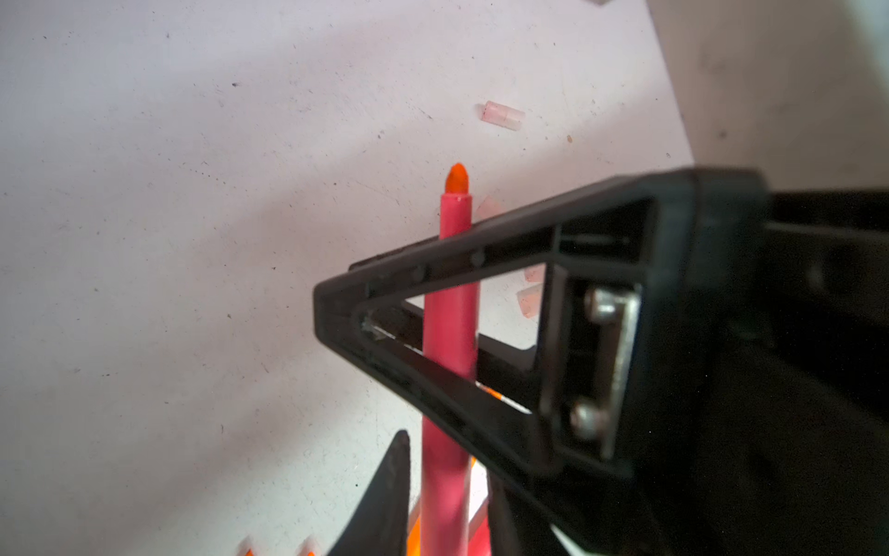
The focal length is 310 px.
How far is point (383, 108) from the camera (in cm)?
25.9
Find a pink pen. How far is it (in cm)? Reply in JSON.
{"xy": [452, 458], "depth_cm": 8.5}
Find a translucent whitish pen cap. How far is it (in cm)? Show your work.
Position in the image: (498, 114)
Edges: (484, 110), (521, 121)
Size in pixels = sqrt((521 - 484)^2 + (121 - 110)^2) = 39 px
Real size: about 3.6 cm
Depth = focal length * real size / size in pixels = 310 * 3.6 / 39 = 28.6 cm
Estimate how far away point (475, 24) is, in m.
0.32
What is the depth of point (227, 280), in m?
0.19
